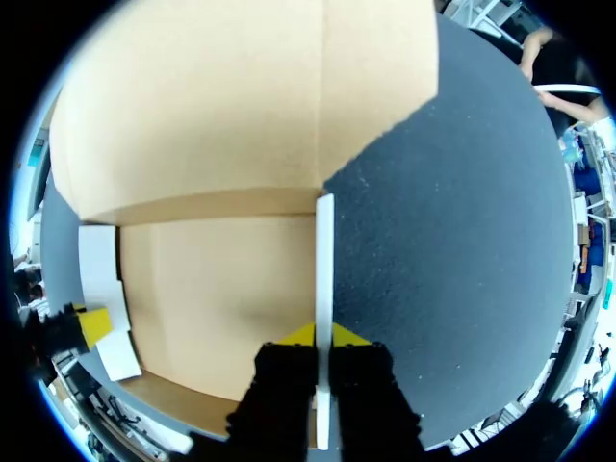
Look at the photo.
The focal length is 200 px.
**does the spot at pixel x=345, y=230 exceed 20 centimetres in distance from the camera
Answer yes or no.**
no

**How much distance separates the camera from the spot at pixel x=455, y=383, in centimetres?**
roughly 12.3 centimetres

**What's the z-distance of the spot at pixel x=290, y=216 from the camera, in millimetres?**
roughly 107 millimetres

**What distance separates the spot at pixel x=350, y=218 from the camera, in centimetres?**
roughly 11.4 centimetres

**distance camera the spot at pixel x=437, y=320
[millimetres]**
roughly 119 millimetres

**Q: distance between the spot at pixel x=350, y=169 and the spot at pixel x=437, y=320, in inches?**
roughly 4.6 inches

